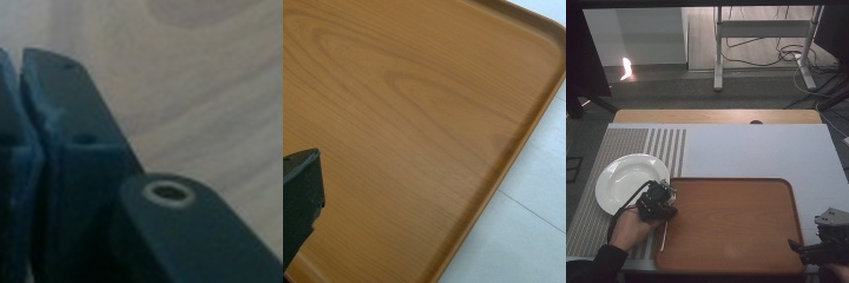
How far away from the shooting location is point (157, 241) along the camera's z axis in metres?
0.072

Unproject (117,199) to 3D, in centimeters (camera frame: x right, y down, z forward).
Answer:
(-0.3, 0.7, 8.1)

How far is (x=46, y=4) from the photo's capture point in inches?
4.50

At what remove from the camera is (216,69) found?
12.6 centimetres

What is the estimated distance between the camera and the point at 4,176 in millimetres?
81

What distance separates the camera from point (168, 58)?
4.83 inches

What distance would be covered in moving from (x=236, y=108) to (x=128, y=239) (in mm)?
57

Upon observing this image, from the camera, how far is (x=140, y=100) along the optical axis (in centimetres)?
12.0

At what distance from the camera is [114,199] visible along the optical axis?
82 mm

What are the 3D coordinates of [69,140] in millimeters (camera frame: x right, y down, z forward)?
(-10, 0, 83)

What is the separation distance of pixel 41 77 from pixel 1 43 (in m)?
0.019

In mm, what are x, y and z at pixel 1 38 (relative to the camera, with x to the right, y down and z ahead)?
(-25, -19, 110)

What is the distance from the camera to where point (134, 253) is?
0.075 meters

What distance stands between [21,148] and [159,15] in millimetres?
52

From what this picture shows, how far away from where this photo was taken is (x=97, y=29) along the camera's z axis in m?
0.118

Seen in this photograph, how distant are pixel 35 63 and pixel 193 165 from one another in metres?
0.038
